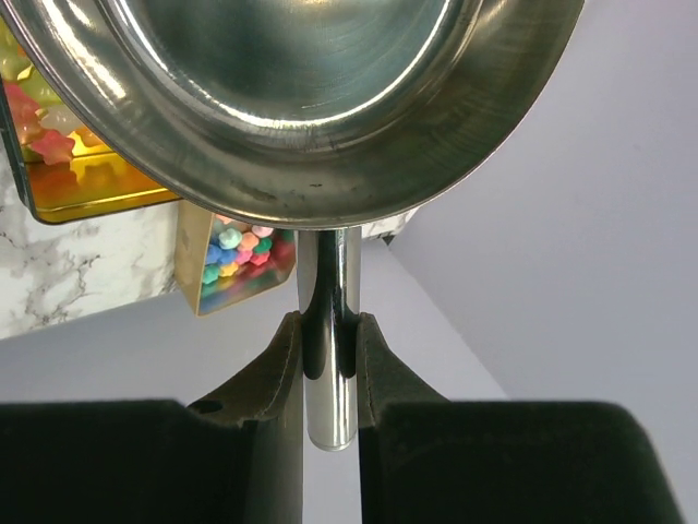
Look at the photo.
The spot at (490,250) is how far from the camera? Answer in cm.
66.9 cm
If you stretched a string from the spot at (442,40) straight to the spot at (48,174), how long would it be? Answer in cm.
23.4 cm
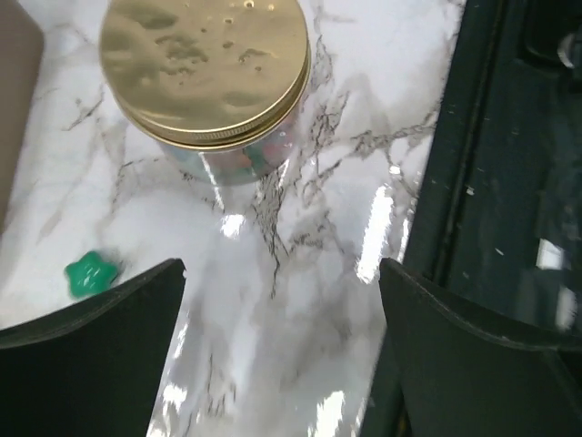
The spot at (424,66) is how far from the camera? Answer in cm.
21.8 cm
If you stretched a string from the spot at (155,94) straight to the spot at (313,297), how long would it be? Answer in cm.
11.8 cm
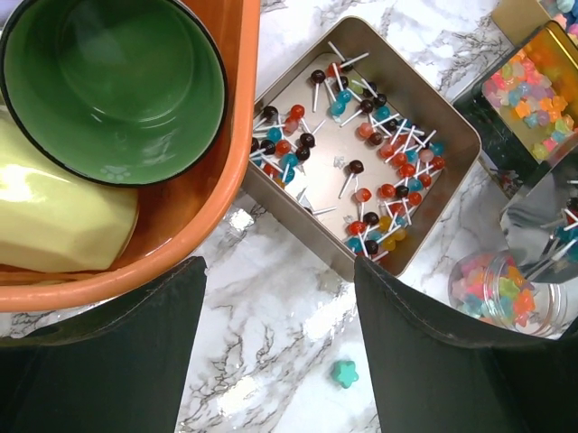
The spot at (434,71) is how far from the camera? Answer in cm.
41.6 cm
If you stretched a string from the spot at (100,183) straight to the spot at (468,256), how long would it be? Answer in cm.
35.4 cm
